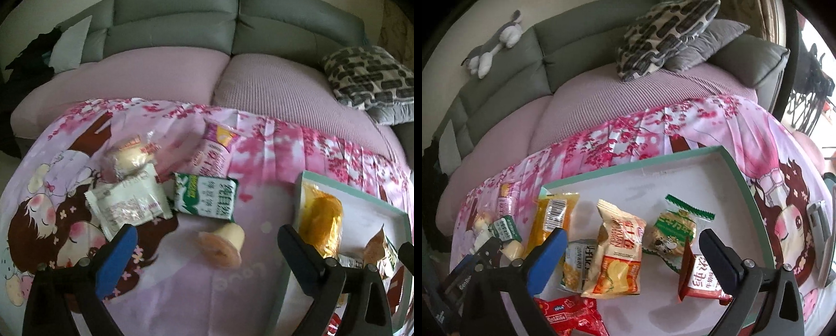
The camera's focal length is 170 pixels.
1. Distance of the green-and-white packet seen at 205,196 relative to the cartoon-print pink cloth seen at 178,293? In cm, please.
10.5cm
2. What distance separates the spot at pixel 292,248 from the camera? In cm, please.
8.4cm
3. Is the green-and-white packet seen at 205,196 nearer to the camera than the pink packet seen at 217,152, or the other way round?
the green-and-white packet
